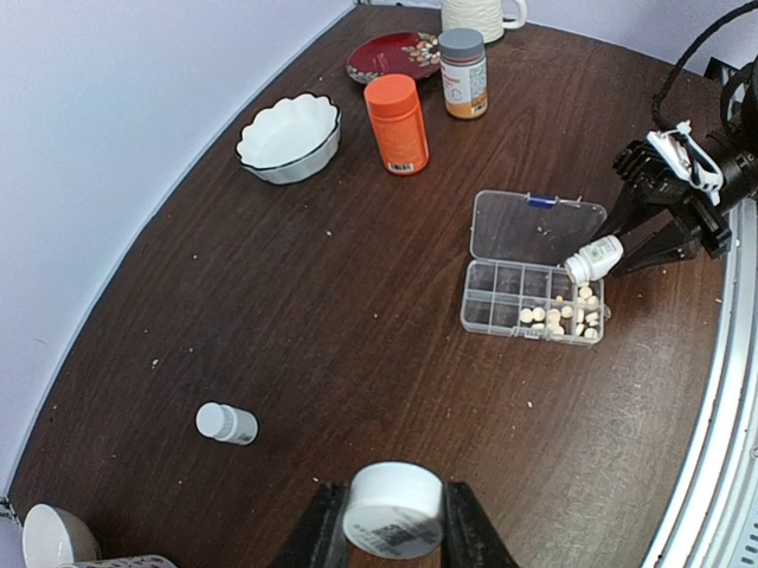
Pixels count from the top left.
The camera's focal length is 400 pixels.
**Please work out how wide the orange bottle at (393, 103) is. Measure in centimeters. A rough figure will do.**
5cm

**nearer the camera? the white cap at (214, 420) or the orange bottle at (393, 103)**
The white cap

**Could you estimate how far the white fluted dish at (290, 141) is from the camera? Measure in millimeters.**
493mm

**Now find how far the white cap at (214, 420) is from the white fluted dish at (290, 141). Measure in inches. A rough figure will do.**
14in

